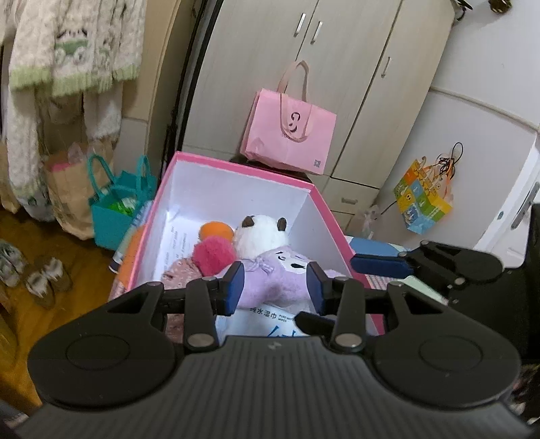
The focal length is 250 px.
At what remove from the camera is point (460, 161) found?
0.81 m

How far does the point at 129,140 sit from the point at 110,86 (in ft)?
1.07

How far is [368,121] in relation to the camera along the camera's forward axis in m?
1.04

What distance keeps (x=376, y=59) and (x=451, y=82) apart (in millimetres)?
426

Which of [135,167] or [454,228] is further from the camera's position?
[135,167]

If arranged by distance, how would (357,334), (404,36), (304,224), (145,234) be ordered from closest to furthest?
(357,334)
(145,234)
(304,224)
(404,36)

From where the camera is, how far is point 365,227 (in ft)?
4.13

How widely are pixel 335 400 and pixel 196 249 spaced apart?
0.781 feet

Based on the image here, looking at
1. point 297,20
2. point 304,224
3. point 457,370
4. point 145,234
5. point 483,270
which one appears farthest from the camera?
point 297,20

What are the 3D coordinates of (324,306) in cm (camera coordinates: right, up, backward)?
(2.2, -4.3, -10.2)

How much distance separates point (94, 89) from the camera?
0.61 meters

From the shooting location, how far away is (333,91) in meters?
0.93

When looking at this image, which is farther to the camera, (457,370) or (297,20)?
(297,20)

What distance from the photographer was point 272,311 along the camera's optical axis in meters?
0.22

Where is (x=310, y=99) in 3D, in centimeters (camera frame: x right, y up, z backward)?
(15.2, 43.6, -93.5)

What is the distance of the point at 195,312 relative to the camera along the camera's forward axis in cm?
7.4

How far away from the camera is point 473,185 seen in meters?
0.73

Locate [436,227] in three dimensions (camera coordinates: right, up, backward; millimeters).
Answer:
(681, -82, -885)

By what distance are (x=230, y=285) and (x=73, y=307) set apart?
39.32 inches

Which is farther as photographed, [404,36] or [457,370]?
[404,36]

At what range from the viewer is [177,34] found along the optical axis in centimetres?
82.1

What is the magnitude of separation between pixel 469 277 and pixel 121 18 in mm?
1044

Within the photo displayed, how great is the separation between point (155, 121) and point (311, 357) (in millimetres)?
1162
